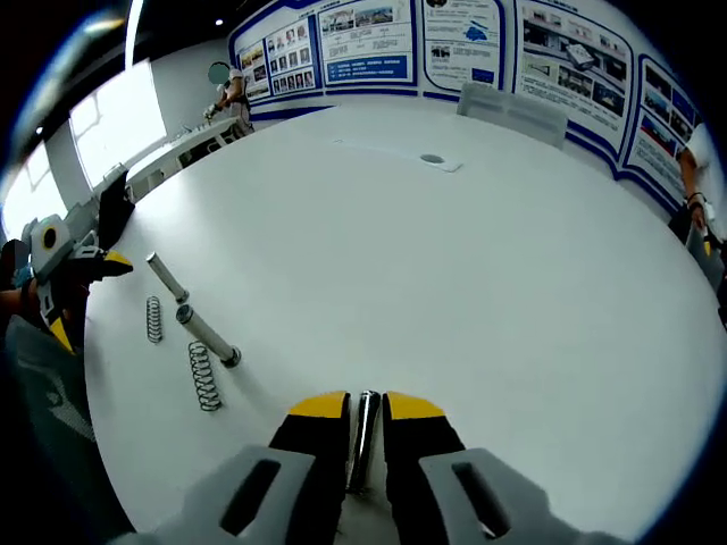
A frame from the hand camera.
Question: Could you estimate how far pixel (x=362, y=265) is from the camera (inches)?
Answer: 7.7 in

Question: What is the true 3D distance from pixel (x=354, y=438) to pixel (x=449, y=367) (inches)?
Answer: 2.8 in

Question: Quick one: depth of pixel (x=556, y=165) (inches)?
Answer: 15.5 in

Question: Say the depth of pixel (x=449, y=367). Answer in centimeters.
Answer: 13.5 cm

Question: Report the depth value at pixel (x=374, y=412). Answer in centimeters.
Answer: 11.5 cm

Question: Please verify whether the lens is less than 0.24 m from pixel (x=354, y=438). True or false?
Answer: true

